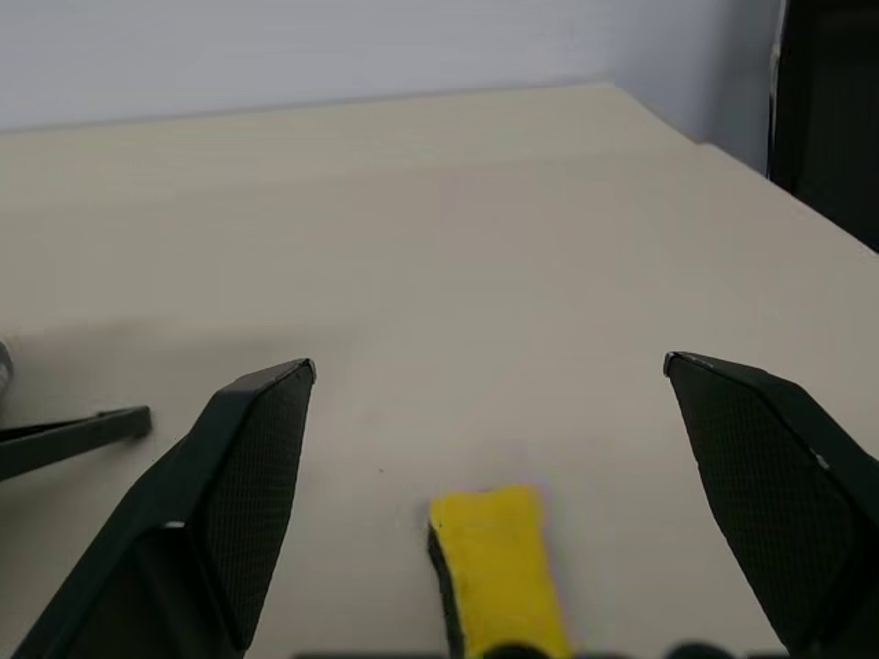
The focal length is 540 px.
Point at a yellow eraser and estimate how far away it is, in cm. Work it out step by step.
Pixel: (495, 564)
Opposite edges: (441, 590), (546, 568)
Apparent size = √((546 - 441)² + (590 - 568)²) = 107 px
Real size ≈ 3.2 cm
Depth = focal length · real size / apparent size = 540 · 3.2 / 107 = 16.1 cm
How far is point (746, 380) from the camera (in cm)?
8.0
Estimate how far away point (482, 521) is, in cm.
17.1
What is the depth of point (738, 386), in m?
0.081
